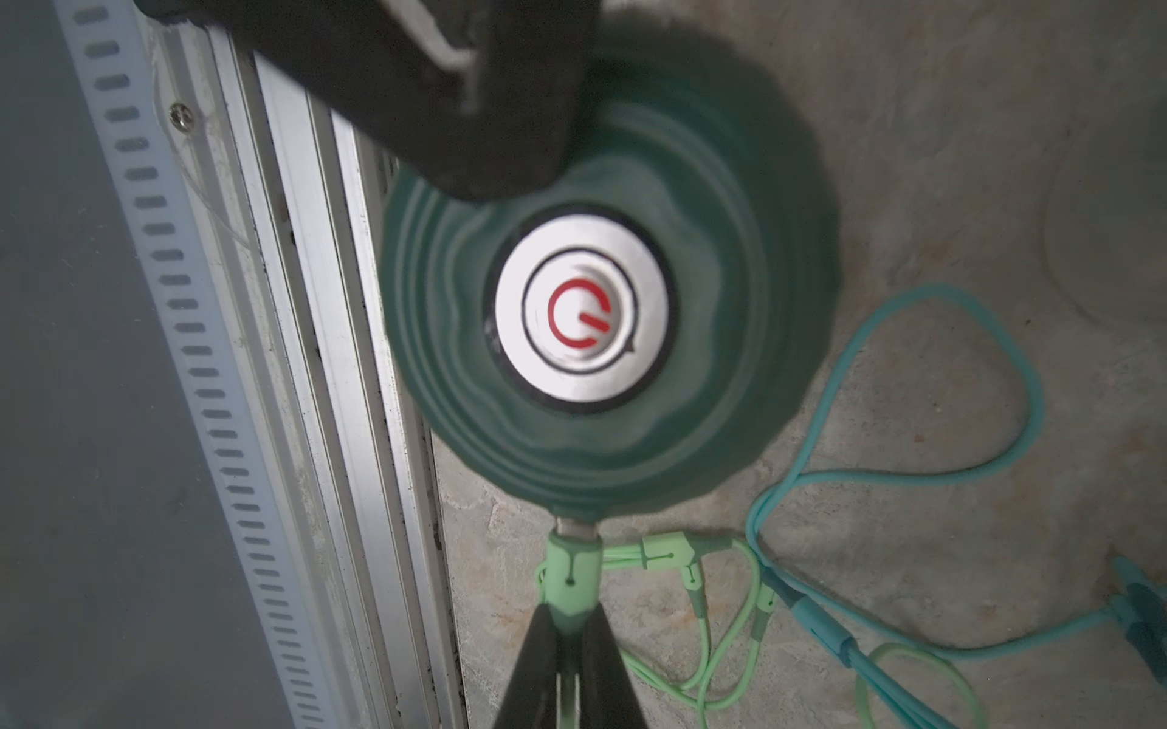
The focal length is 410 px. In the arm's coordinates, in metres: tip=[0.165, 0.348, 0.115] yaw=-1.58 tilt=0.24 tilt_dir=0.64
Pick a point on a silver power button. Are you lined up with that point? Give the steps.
Silver power button: pixel (578, 316)
Where the gripper would land: (600, 442)
Offset right in the image ≈ 0.003 m
Offset up in the image ≈ 0.068 m
Image right, in the arm's axes = (cos(yaw), sin(yaw)) = (cos(-1.58), sin(-1.58)) = (-0.009, -1.000)
Image up, in the arm's axes = (-sin(yaw), cos(yaw)) = (1.000, -0.009)
Move = offset right × image right + offset up × image up = 0.003 × (-0.009, -1.000) + 0.068 × (1.000, -0.009) = (0.068, -0.004) m
Target = tip + move = (0.165, 0.348) + (0.068, -0.004) = (0.233, 0.344) m
Distance to move = √(0.068² + (-0.004)²) = 0.068 m
Lined up (within 0.02 m)? 0.068 ≥ 0.02, so no
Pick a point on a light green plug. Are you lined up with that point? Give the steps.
Light green plug: pixel (572, 567)
Where the gripper would land: (600, 442)
Offset right in the image ≈ 0.002 m
Offset up in the image ≈ 0.021 m (measured in the arm's xy plane; from this camera angle, the point appears below the landing spot)
Image right, in the arm's axes = (cos(yaw), sin(yaw)) = (cos(-1.58), sin(-1.58)) = (-0.009, -1.000)
Image up, in the arm's axes = (-sin(yaw), cos(yaw)) = (1.000, -0.009)
Move = offset right × image right + offset up × image up = 0.002 × (-0.009, -1.000) + 0.021 × (1.000, -0.009) = (0.021, -0.002) m
Target = tip + move = (0.165, 0.348) + (0.021, -0.002) = (0.186, 0.346) m
Distance to move = √(0.021² + (-0.002)²) = 0.021 m
Lined up (within 0.02 m)? 0.021 ≥ 0.02, so no
